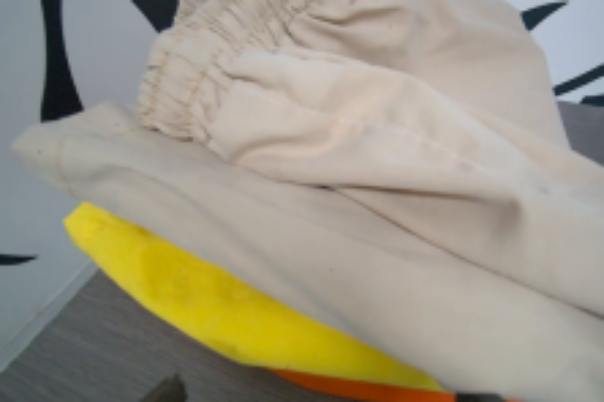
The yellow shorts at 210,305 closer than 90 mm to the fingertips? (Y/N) Y
